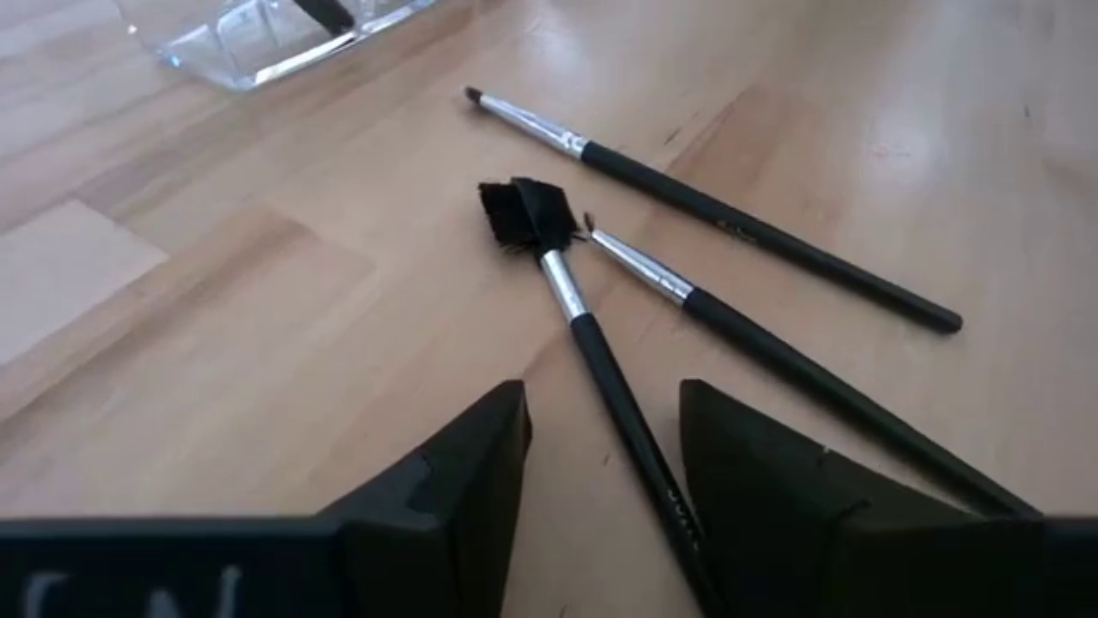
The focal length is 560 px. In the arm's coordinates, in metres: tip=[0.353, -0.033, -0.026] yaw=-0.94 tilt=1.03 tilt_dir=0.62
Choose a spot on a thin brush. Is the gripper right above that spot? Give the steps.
Thin brush: pixel (772, 351)
Spot straight below the gripper: (604, 411)
Offset right in the picture ≈ 0.033 m
Offset up in the picture ≈ 0.009 m
Picture right, in the arm's axes = (cos(yaw), sin(yaw)) = (cos(-0.94), sin(-0.94)) = (0.590, -0.808)
Picture up, in the arm's axes = (-sin(yaw), cos(yaw)) = (0.808, 0.590)
Move = offset right × picture right + offset up × picture up = 0.033 × (0.590, -0.808) + 0.009 × (0.808, 0.590) = (0.027, -0.021) m
Goal = tip + move = (0.353, -0.033) + (0.027, -0.021) = (0.380, -0.054) m
Length of the move = √(0.027² + (-0.021)²) = 0.034 m
Lined up (within 0.02 m)? 0.034 ≥ 0.02, so no
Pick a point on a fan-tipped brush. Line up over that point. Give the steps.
Fan-tipped brush: pixel (575, 318)
Spot straight below the gripper: (604, 411)
Offset right in the picture ≈ -0.006 m
Offset up in the picture ≈ 0.017 m
Picture right, in the arm's axes = (cos(yaw), sin(yaw)) = (cos(-0.94), sin(-0.94)) = (0.590, -0.808)
Picture up, in the arm's axes = (-sin(yaw), cos(yaw)) = (0.808, 0.590)
Move = offset right × picture right + offset up × picture up = -0.006 × (0.590, -0.808) + 0.017 × (0.808, 0.590) = (0.010, 0.015) m
Goal = tip + move = (0.353, -0.033) + (0.010, 0.015) = (0.363, -0.018) m
Length of the move = √(0.010² + 0.015²) = 0.018 m
Lined up before moving (within 0.02 m)? 0.018 < 0.02, so yes
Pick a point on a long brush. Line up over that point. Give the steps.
Long brush: pixel (721, 206)
Spot straight below the gripper: (604, 411)
Offset right in the picture ≈ 0.031 m
Offset up in the picture ≈ 0.053 m
Picture right, in the arm's axes = (cos(yaw), sin(yaw)) = (cos(-0.94), sin(-0.94)) = (0.590, -0.808)
Picture up, in the arm's axes = (-sin(yaw), cos(yaw)) = (0.808, 0.590)
Move = offset right × picture right + offset up × picture up = 0.031 × (0.590, -0.808) + 0.053 × (0.808, 0.590) = (0.061, 0.006) m
Goal = tip + move = (0.353, -0.033) + (0.061, 0.006) = (0.414, -0.027) m
Length of the move = √(0.061² + 0.006²) = 0.061 m
Lined up before moving (within 0.02 m)? 0.061 ≥ 0.02, so no
